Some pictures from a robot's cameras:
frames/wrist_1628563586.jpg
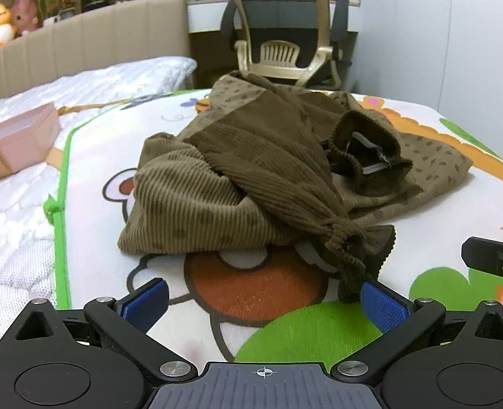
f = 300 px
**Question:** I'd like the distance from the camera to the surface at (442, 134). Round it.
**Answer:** Its depth is about 42 cm.

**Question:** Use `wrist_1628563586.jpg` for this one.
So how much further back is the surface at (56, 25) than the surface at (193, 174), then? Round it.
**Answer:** My estimate is 94 cm.

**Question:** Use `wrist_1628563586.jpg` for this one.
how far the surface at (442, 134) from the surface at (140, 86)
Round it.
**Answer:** Roughly 77 cm.

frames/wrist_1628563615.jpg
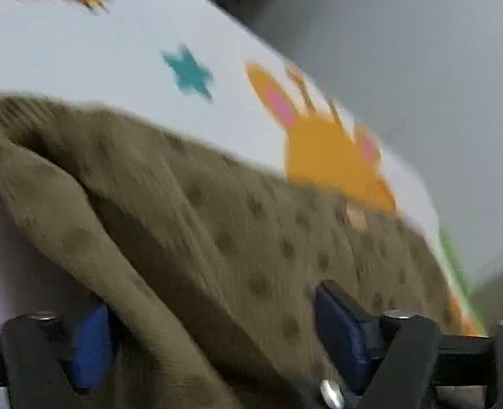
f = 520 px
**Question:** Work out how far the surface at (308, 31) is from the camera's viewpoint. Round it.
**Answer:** It's 144 cm away.

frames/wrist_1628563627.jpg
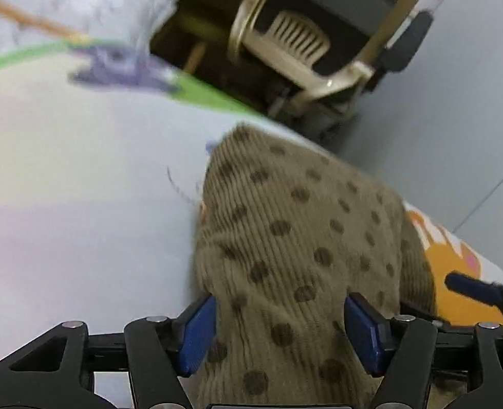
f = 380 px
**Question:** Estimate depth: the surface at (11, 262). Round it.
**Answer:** Depth: 16 cm.

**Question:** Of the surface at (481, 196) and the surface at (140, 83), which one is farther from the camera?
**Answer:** The more distant is the surface at (481, 196).

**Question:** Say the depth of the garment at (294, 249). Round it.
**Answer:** Roughly 18 cm.

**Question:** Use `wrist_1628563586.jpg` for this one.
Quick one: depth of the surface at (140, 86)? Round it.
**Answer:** The depth is 79 cm.

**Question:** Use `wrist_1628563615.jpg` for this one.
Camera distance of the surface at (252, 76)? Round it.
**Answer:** Estimated at 43 cm.

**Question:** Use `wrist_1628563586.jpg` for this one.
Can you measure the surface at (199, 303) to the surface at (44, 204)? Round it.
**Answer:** It's about 24 cm.

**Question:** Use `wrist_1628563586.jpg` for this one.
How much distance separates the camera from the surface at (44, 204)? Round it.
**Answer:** I'd say 30 cm.

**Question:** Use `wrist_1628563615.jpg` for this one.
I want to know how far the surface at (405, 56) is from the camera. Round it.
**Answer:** The surface at (405, 56) sits about 116 cm away.

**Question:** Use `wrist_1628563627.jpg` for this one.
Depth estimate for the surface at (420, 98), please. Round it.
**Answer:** 128 cm.

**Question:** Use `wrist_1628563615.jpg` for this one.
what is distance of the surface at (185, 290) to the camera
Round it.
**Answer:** About 16 cm.

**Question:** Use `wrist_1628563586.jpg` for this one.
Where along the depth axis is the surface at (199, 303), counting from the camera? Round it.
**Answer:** 20 cm.

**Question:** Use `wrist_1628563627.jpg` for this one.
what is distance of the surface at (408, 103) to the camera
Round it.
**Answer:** The camera is 134 cm from the surface at (408, 103).

